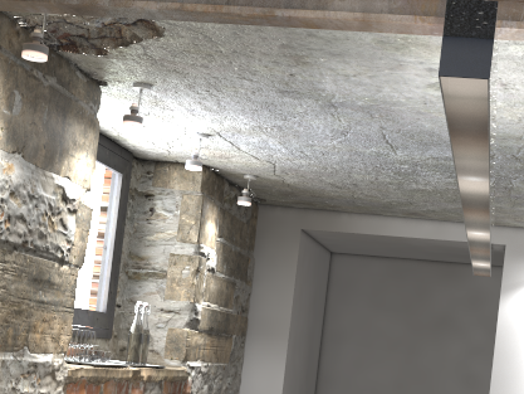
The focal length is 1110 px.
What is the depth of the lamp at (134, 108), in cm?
417.3
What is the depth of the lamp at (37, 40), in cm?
328.3
